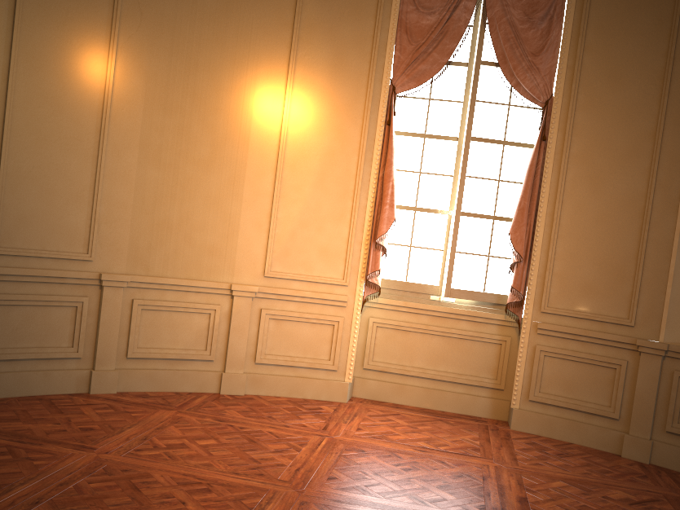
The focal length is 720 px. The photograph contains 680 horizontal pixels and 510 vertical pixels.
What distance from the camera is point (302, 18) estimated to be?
5817 millimetres

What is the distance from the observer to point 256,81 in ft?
18.8

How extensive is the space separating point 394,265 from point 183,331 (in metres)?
1.85

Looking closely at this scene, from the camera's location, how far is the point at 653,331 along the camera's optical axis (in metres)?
5.29

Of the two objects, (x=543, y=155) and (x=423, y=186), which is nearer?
(x=543, y=155)

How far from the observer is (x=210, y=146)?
222 inches

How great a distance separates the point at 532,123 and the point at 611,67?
74 cm

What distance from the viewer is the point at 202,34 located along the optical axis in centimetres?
554

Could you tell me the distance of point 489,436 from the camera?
5.44 m

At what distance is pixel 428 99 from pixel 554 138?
1.11 m

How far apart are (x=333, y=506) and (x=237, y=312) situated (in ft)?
7.89

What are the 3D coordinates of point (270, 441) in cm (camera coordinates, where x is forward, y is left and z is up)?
(460, 45, -120)

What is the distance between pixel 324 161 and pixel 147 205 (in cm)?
145

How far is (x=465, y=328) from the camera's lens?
6.10 m

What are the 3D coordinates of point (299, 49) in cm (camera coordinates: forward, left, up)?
(582, 32, 164)

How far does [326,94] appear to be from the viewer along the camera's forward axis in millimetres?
5886

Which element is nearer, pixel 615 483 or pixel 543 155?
pixel 615 483

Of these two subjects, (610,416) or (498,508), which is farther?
(610,416)

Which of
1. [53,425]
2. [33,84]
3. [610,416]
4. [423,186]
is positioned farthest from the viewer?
[423,186]

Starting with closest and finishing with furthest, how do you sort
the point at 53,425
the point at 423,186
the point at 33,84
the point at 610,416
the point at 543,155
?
1. the point at 53,425
2. the point at 33,84
3. the point at 610,416
4. the point at 543,155
5. the point at 423,186

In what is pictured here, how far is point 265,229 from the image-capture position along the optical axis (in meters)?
5.83

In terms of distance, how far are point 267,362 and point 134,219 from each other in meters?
1.55

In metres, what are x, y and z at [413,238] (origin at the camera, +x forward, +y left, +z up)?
(6.17, -0.63, 0.14)
